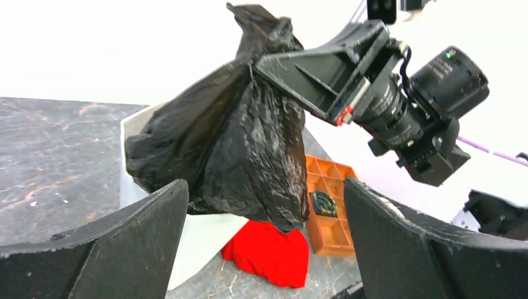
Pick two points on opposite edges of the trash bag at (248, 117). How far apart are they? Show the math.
True size ≈ 15.6 cm
Endpoints: (148, 121), (304, 115)
Apparent size = √((304 - 148)² + (121 - 115)²) = 156 px
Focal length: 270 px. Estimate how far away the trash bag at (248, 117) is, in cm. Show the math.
Distance from the camera = focal length · true size / apparent size = 270 · 15.6 / 156 = 27.0 cm
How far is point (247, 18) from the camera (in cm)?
26.7
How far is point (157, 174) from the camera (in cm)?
27.6
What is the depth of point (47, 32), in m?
0.60
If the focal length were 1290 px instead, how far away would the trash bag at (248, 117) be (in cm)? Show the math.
Distance from the camera = focal length · true size / apparent size = 1290 · 15.6 / 156 = 129.0 cm
